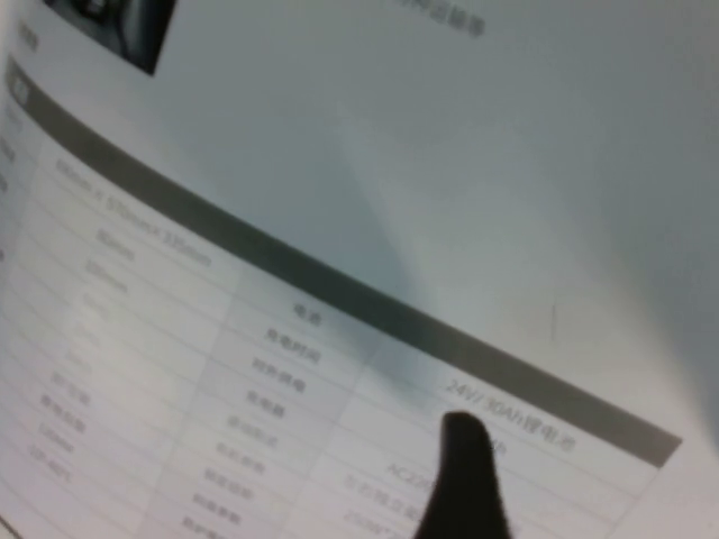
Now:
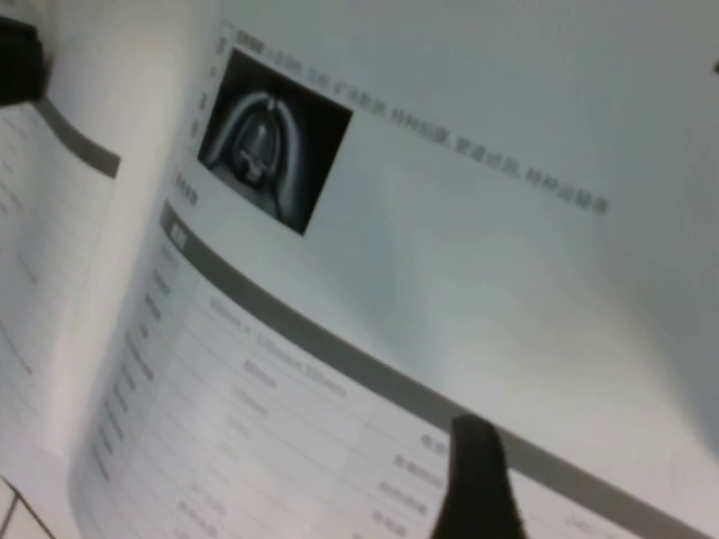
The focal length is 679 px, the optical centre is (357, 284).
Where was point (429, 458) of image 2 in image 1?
[304, 330]
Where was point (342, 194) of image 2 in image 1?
[191, 19]
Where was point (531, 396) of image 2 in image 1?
[412, 254]
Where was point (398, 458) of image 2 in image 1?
[271, 332]
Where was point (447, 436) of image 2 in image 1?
[322, 304]
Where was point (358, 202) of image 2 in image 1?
[211, 28]
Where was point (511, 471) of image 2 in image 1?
[392, 338]
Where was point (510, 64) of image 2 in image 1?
out of view
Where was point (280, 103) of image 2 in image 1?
out of view
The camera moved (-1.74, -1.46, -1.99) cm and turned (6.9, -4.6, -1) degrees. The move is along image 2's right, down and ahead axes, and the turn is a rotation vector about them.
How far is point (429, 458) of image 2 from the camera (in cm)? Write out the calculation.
Same point in image 1: (304, 330)
Lens distortion: small
With the camera's turn undone = (304, 330) rotated by (-6.9, 4.6, 1) degrees = (357, 413)
Parallax in x = 357 - 429 = -72 px
Pixels from centre = 357 - 357 = 0 px
Depth = (focal length · move right - pixels from centre · move ahead) / parallax = (679 · (-1.74) - 0 · (-1.99)) / (-72) = (-1181.46 - 0) / (-72) = -1181.46 / (-72) = 16.4 cm
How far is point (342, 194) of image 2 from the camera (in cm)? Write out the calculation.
Same point in image 1: (191, 19)
Lens distortion: small
With the camera's turn undone = (191, 19) rotated by (-6.9, 4.6, 1) degrees = (257, 111)
Parallax in x = 257 - 342 = -85 px
Pixels from centre = 257 - 357 = -100 px
Depth = (focal length · move right - pixels from centre · move ahead) / parallax = (679 · (-1.74) - (-100) · (-1.99)) / (-85) = (-1181.46 - 199) / (-85) = -1380.46 / (-85) = 16.2 cm
